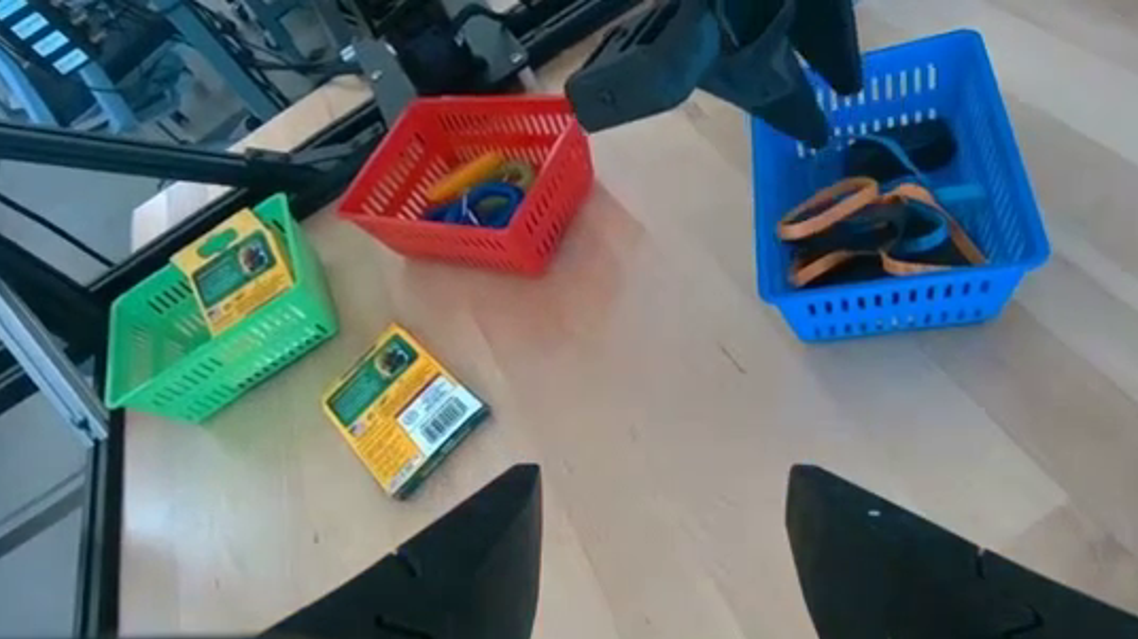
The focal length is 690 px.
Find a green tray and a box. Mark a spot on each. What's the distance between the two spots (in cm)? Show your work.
Green tray: pixel (179, 370), depth: about 44.0 cm
Box: pixel (402, 406), depth: about 41.0 cm
Gap across the image: about 15.5 cm
Depth gap = 44.0 - 41.0 = 3.0 cm
Distance = sqrt(gap across the image^2 + depth gap^2) = sqrt(15.5^2 + 3.0^2) = 15.8 cm
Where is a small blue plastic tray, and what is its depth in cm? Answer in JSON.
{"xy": [930, 75], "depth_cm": 35.7}
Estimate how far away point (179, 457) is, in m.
0.476
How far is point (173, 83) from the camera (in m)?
1.911
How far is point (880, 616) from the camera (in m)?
0.078
